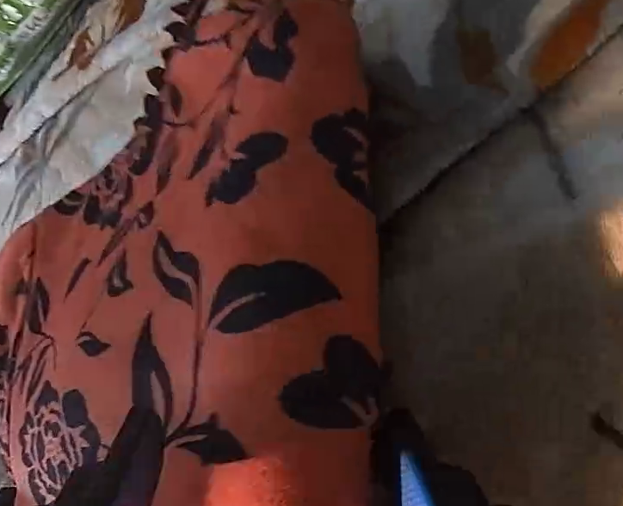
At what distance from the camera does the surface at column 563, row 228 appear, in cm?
Approx. 13.1 centimeters
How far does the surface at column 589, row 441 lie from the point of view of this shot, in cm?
Approx. 10.9 centimeters
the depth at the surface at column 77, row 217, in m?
Approx. 0.226 meters
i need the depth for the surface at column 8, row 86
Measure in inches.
Approx. 20.6 inches
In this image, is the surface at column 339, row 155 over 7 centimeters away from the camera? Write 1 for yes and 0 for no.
1
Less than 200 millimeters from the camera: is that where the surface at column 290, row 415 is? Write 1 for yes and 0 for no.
1
